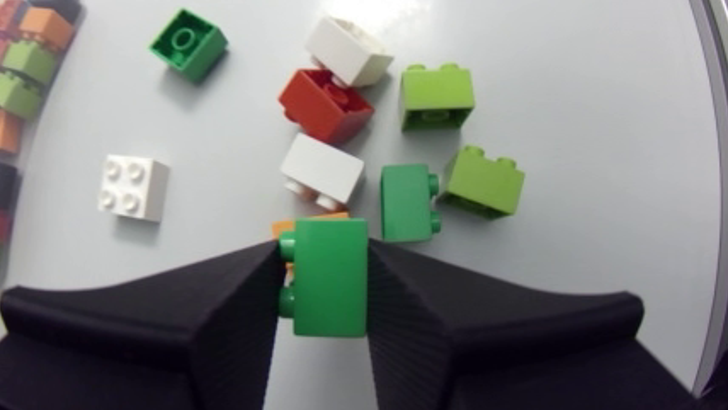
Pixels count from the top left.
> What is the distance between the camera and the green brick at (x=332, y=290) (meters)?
The green brick at (x=332, y=290) sits about 0.101m away.
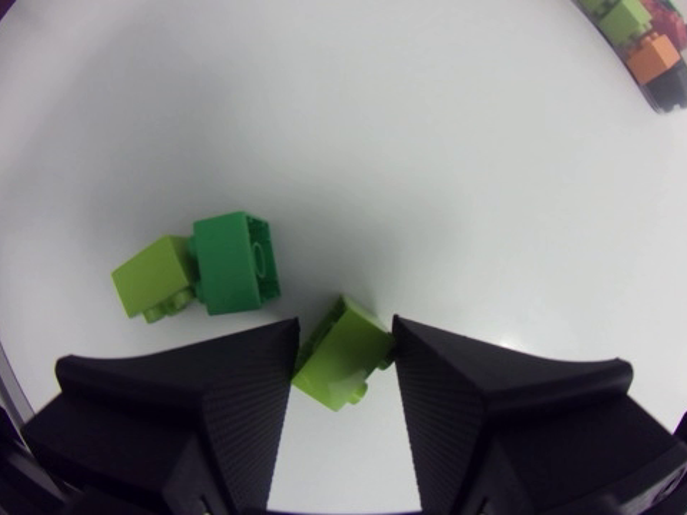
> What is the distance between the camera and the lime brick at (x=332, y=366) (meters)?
The lime brick at (x=332, y=366) sits about 0.091m away.
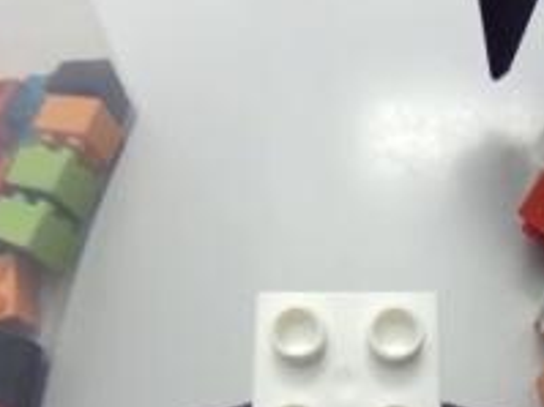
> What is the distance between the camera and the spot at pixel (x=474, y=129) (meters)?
The spot at pixel (x=474, y=129) sits about 0.261m away.
